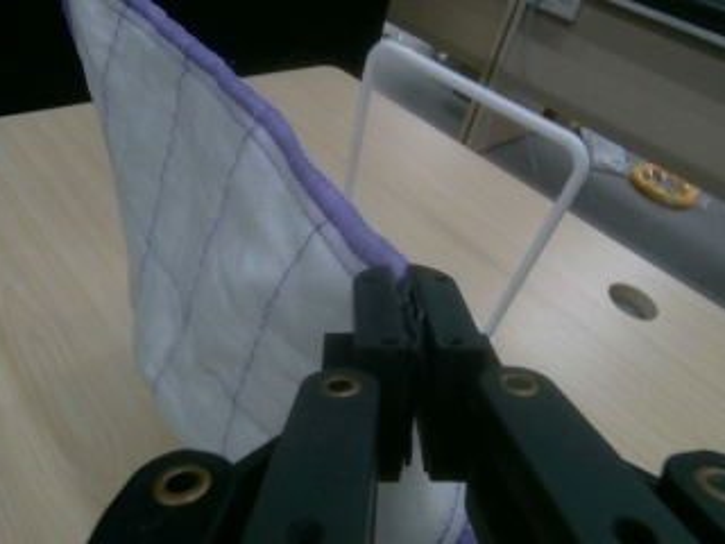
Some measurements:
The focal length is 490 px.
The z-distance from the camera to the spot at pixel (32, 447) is 10.9 inches.
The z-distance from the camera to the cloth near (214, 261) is 6.7 inches.
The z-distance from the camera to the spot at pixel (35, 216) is 15.9 inches.
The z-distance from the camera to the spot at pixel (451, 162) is 24.3 inches.
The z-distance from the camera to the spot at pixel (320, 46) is 55.9 inches.
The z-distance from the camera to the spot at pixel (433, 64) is 11.6 inches.
